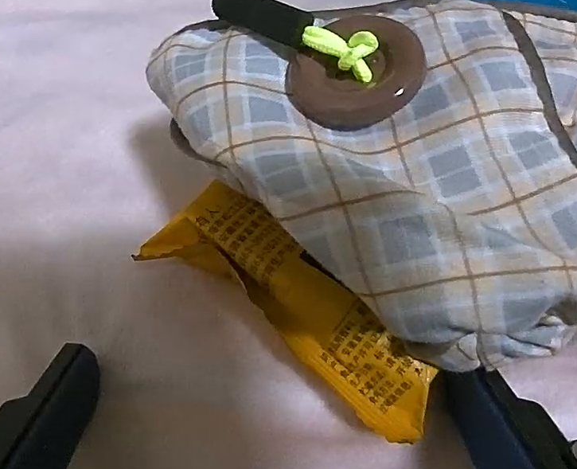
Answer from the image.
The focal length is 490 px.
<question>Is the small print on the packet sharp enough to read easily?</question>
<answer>No, the print is too small and blurry to read easily.</answer>
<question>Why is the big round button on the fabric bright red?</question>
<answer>It isn't red; the big round button is brown.</answer>
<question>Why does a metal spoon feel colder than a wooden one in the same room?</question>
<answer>Metal conducts heat away from your hand faster than wood does, so it feels colder even at the same temperature.</answer>
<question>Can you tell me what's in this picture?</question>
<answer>A yellow packet with small dark print lies on a pale surface, partly covered by a bundled plaid fabric item with a big brown button and a neon-green knotted cord, with dark gripper tips at the lower edges.</answer>
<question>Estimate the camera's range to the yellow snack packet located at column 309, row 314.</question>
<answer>4.0 in.</answer>
